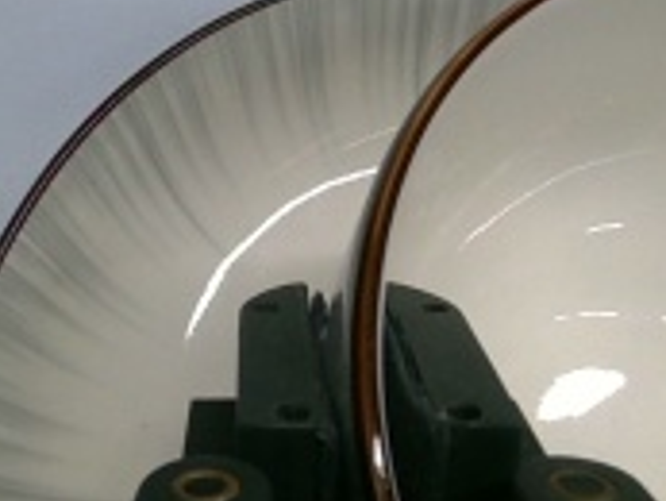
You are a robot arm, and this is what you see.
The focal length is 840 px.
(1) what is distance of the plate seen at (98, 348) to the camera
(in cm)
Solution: 12.5 cm.
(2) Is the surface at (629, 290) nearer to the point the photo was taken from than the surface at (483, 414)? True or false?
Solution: False.
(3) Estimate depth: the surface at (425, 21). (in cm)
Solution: 15.4 cm.
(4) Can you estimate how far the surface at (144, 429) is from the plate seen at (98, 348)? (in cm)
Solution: 1.5 cm.
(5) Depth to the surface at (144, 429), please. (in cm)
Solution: 12.8 cm.
